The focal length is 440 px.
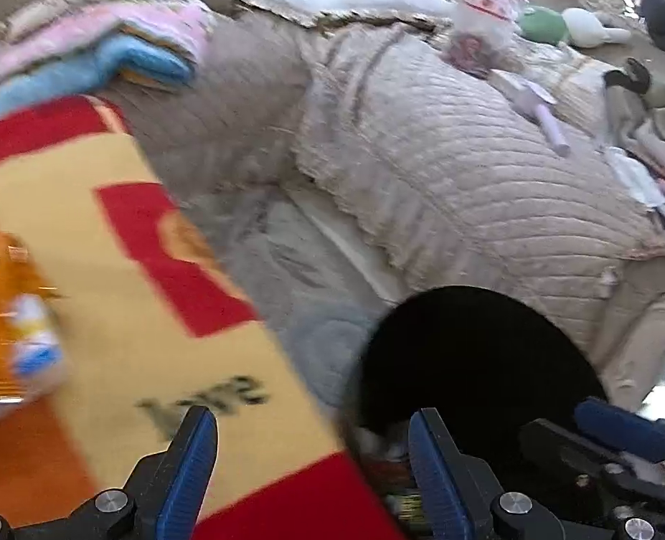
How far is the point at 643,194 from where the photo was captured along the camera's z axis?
70.4 centimetres

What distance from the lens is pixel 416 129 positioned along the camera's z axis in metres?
0.836

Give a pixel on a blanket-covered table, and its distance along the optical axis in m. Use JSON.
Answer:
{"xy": [146, 304], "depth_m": 0.225}

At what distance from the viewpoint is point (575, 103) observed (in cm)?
86.9

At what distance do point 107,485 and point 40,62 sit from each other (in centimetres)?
87.7

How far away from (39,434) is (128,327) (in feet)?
0.244

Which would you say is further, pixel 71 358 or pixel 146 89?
pixel 146 89

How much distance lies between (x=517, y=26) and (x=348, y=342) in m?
0.940

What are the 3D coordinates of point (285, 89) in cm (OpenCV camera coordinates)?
(-10.9, -44.3, 101.4)

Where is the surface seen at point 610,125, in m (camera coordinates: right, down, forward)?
(0.639, -0.348, 0.836)

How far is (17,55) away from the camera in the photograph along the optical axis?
660 mm

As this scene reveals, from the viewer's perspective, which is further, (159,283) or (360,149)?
(360,149)

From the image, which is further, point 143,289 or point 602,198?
point 602,198

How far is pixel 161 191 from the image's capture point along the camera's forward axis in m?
0.313

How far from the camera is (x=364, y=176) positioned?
0.986 m

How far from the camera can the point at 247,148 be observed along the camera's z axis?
1.064 metres

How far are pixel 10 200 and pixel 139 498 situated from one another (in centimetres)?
30.0

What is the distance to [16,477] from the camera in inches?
5.49
